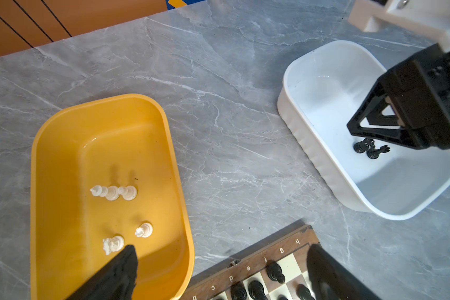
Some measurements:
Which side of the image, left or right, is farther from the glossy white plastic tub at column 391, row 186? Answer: Left.
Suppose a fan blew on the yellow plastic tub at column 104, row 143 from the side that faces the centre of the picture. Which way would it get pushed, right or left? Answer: Left.
